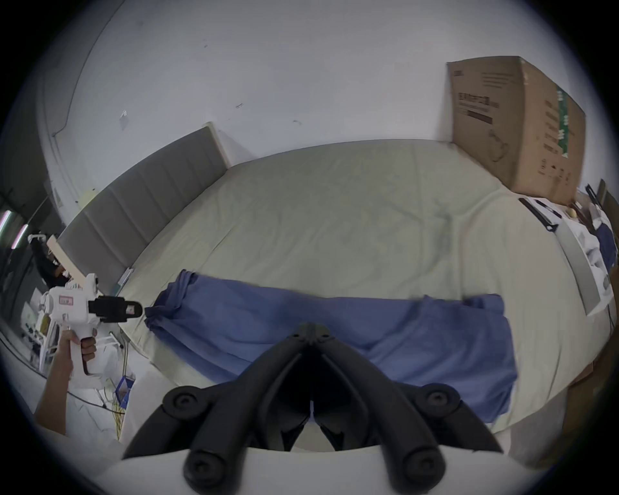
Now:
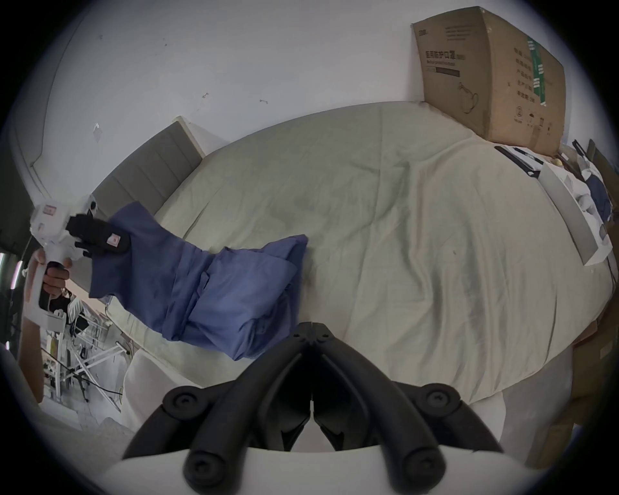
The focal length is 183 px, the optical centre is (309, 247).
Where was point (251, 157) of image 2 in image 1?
[284, 179]
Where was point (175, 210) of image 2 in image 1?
[198, 220]
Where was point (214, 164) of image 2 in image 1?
[242, 178]
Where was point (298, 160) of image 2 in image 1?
[338, 193]
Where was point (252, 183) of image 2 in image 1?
[288, 209]
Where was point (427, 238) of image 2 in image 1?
[465, 294]
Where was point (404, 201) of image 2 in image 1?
[447, 256]
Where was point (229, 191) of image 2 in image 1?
[262, 213]
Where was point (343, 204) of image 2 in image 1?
[390, 251]
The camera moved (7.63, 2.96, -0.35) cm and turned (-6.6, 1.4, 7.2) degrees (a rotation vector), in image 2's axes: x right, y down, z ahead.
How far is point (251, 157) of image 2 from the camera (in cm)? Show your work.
Same point in image 1: (284, 179)
Lens distortion: too large to triangulate
Depth ≈ 63.8 cm
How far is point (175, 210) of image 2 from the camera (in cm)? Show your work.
Same point in image 1: (198, 220)
Lens distortion: too large to triangulate
Depth ≈ 59.3 cm
